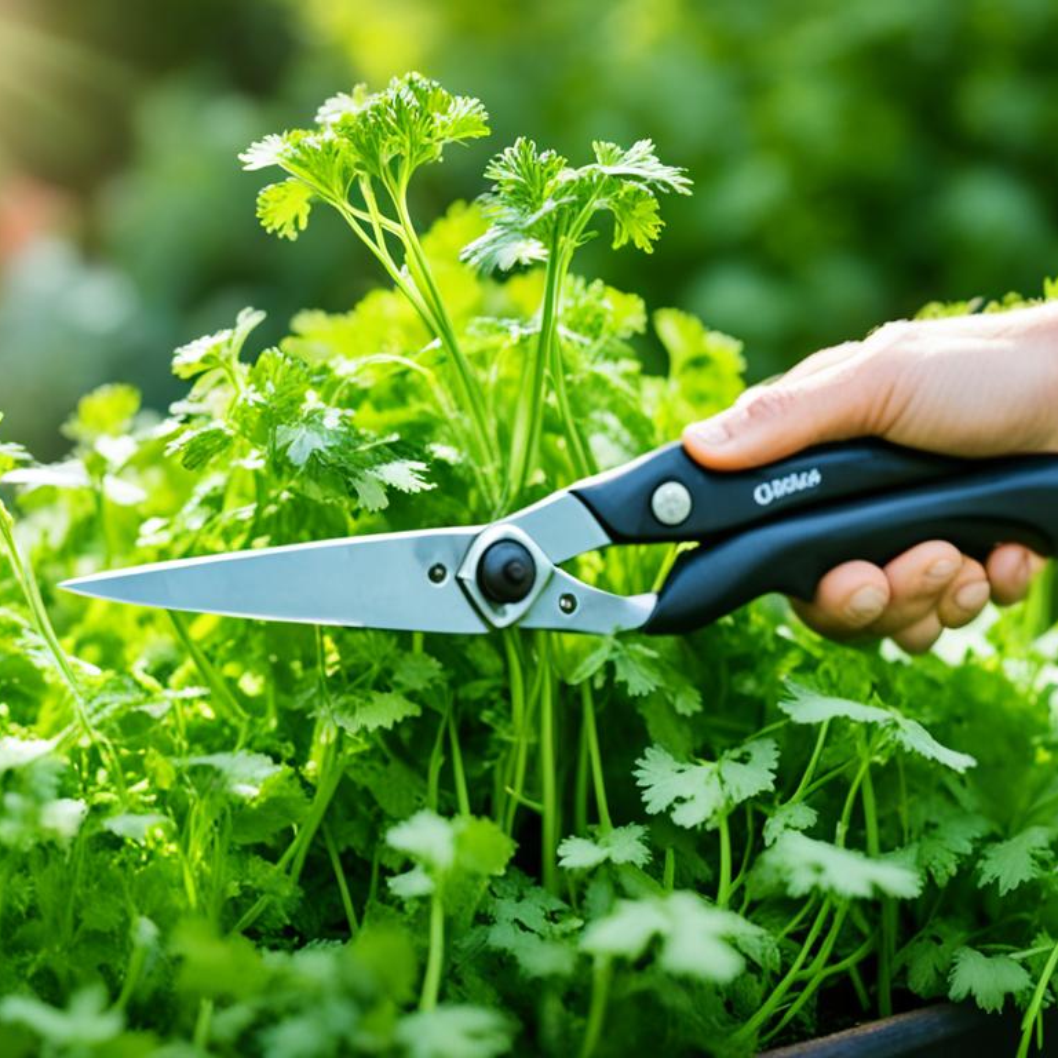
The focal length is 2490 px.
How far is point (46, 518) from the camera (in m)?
0.696
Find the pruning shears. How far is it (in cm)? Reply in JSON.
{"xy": [649, 506], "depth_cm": 59.9}
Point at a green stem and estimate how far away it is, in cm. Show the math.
Pixel: (442, 321)
Opposite edges: (391, 183), (495, 469)
Apparent size = sqrt((495 - 391)^2 + (469 - 183)^2) = 304 px
True size: about 7.1 cm
Depth = focal length * true size / apparent size = 2490 * 7.1 / 304 = 58.2 cm
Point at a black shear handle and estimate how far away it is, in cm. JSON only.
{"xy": [891, 531], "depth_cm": 61.8}
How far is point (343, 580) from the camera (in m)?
0.581
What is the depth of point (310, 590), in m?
0.579
